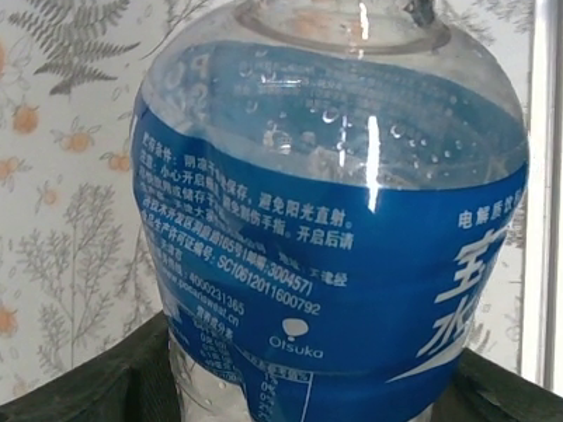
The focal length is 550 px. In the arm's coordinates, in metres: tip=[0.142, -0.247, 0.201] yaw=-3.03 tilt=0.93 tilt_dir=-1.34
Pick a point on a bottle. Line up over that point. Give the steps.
Bottle: at (326, 262)
Going straight down, the gripper lands at: (296, 318)
Gap right in the image: about 0.017 m
Gap up in the image: about 0.012 m
Image right, in the arm's axes = (cos(yaw), sin(yaw)) = (cos(-3.03), sin(-3.03)) = (-0.994, -0.111)
Image up, in the arm's axes = (-sin(yaw), cos(yaw)) = (0.111, -0.994)
Move = gap right * image right + gap up * image up = 0.017 * (-0.994, -0.111) + 0.012 * (0.111, -0.994) = (-0.016, -0.014) m
Target = tip + move = (0.142, -0.247) + (-0.016, -0.014) = (0.126, -0.261) m
Length of the move = sqrt((-0.016)^2 + (-0.014)^2) = 0.021 m
Lined up before the move (within 0.02 m)? 0.021 >= 0.02, so no
